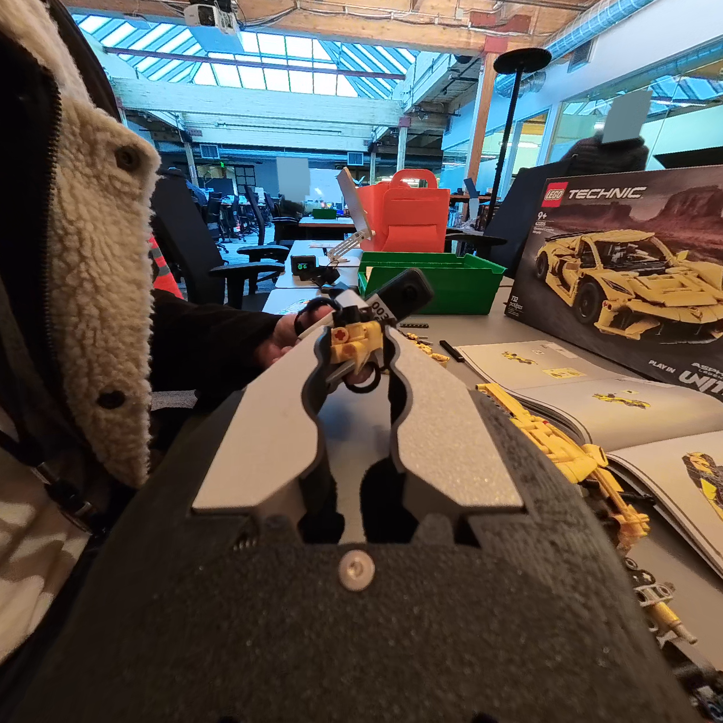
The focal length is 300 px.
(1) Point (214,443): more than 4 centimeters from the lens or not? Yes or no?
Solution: Yes.
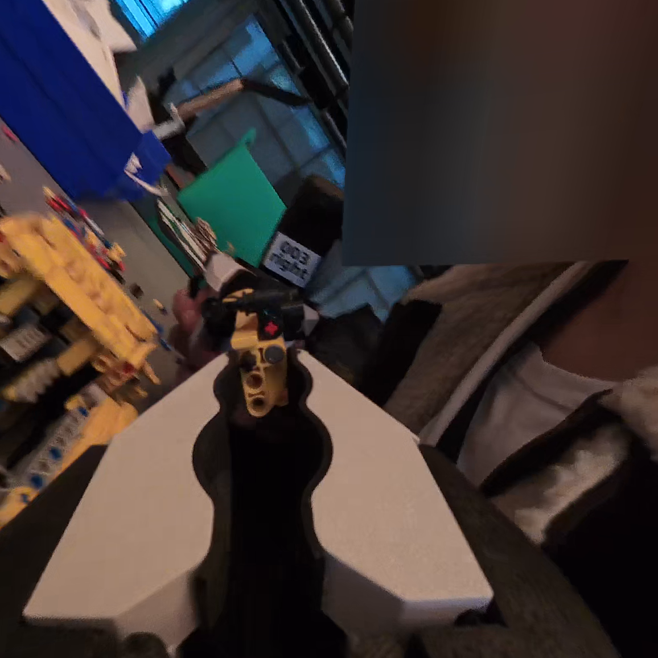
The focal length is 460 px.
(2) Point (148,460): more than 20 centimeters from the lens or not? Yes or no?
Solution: No.
